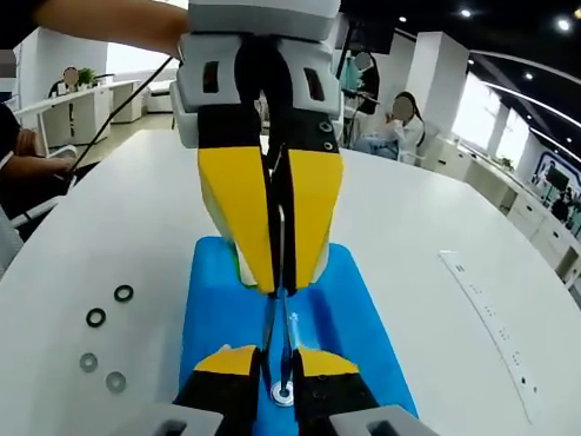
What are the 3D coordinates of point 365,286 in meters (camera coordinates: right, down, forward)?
(0.053, 0.048, 0.166)

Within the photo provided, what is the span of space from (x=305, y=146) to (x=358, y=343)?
0.454 feet

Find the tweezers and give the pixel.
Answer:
(287, 343)

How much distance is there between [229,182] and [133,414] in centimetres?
15.7

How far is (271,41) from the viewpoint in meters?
0.109

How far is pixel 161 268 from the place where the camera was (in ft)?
0.680

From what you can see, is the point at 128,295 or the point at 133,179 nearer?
the point at 128,295

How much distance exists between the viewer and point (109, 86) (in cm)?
236.5

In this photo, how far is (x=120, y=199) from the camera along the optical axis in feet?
0.926

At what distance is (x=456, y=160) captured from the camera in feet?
8.162

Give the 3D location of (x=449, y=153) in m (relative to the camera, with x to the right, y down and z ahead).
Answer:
(2.045, -0.856, 2.654)

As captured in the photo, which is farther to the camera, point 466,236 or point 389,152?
point 389,152

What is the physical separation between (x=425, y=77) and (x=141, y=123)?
4579 millimetres

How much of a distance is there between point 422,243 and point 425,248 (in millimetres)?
12

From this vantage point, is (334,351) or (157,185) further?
(157,185)

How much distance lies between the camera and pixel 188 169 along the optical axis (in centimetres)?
39.2

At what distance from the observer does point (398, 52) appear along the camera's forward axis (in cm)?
342.9

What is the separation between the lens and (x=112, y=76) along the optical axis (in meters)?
2.968
